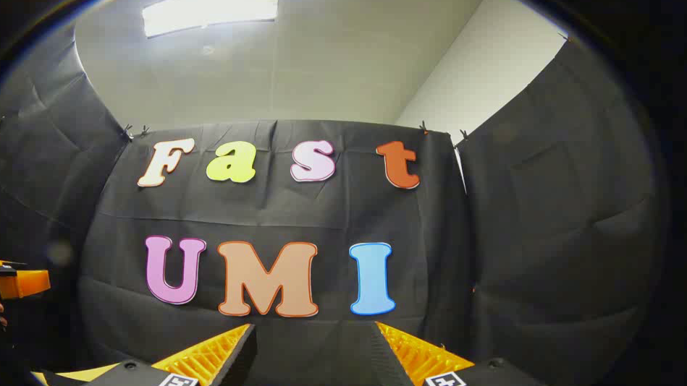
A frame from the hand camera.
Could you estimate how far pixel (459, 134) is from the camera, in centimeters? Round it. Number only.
136

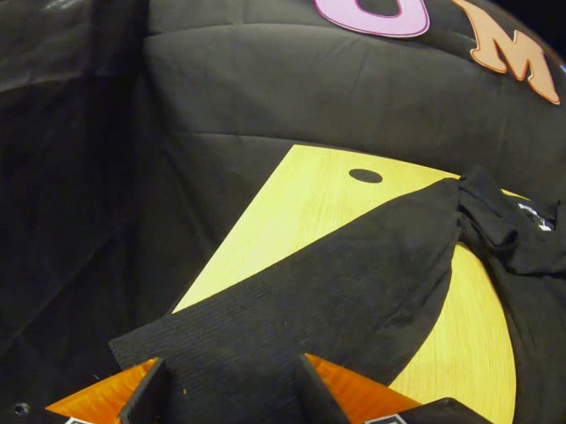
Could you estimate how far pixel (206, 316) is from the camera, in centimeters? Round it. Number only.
15

